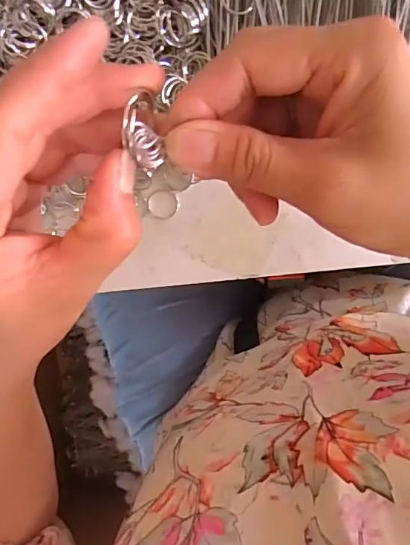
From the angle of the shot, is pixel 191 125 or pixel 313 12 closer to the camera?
pixel 191 125

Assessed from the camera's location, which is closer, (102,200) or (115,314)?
(102,200)

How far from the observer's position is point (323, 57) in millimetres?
136

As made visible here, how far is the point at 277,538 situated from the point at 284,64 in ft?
0.609

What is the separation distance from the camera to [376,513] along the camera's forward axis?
0.599 ft

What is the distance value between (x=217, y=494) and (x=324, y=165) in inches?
6.33

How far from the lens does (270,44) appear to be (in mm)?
138

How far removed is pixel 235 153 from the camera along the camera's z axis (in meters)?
0.149

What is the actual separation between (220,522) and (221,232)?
0.686 feet

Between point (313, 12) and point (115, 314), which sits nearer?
point (313, 12)

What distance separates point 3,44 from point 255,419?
0.979ft

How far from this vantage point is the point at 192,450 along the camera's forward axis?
0.248 meters

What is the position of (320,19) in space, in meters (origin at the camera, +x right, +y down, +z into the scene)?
(0.081, -0.178, 0.310)

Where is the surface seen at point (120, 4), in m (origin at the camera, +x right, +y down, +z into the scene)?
(-0.060, -0.189, 0.310)

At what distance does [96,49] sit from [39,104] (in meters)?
0.024

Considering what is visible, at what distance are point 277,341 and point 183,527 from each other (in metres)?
0.162

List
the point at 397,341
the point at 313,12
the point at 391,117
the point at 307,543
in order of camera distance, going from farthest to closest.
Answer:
the point at 313,12 → the point at 397,341 → the point at 307,543 → the point at 391,117

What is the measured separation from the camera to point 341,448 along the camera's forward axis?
211mm

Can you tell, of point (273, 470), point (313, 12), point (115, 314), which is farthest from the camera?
point (115, 314)

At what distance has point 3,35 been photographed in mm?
304

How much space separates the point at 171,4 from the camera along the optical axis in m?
0.324

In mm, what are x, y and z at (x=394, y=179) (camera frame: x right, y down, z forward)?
(59, -29, 139)

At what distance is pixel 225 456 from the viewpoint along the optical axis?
0.233m
